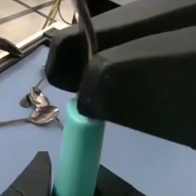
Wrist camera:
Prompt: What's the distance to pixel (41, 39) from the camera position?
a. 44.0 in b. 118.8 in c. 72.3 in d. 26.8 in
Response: d. 26.8 in

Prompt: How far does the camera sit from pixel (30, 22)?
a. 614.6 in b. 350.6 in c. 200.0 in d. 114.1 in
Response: d. 114.1 in

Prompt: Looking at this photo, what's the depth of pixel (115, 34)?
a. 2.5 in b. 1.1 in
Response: a. 2.5 in

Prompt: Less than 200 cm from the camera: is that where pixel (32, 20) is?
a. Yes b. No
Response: b. No

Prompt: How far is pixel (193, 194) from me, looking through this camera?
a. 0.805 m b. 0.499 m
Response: b. 0.499 m

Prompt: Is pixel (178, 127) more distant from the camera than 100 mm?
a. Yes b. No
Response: b. No

